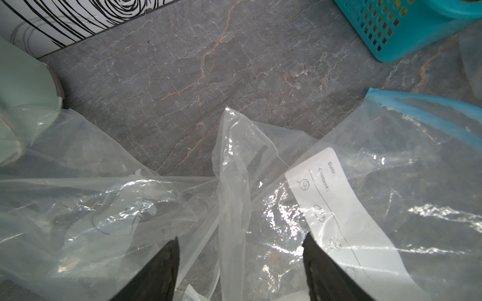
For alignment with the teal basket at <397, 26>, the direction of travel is right.
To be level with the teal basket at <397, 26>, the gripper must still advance 17.1 centimetres.
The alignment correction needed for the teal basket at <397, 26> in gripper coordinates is 18.2 centimetres right and 12.1 centimetres up.
